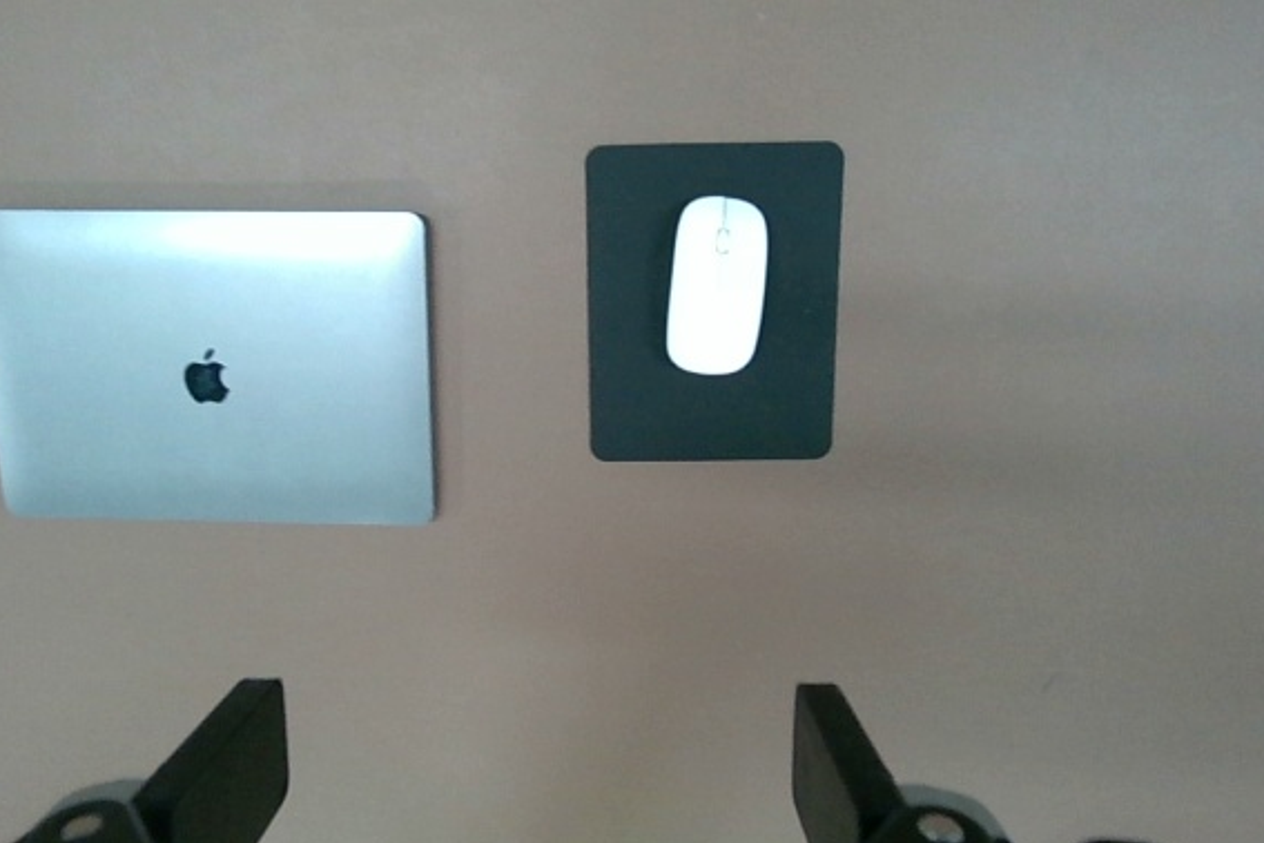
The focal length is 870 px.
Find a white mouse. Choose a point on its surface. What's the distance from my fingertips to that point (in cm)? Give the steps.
Where the fingertips would meet: pixel (539, 726), depth ≈ 16.4 cm
White mouse: pixel (723, 239), depth ≈ 53.3 cm
Ahead = object depth - fingertip depth = 53.3 - 16.4 = 36.9 cm
Right of the fingertips ≈ 9.1 cm
Down from the fingertips ≈ -16.1 cm
Total distance = sqrt(ahead^2 + right^2 + down^2) = sqrt(36.9^2 + 9.1^2 + (-16.1)^2) = 41.3 cm
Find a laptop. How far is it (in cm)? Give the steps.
Pixel: (192, 366)
Edge pixels: (198, 212), (198, 518)
Size in the image = 518 - 212 = 306 px
True size ≈ 20.9 cm
Depth = focal length * true size / size in the image = 870 * 20.9 / 306 = 59.4 cm
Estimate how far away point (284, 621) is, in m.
0.626
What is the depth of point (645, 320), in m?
0.572
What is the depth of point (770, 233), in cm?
55.8
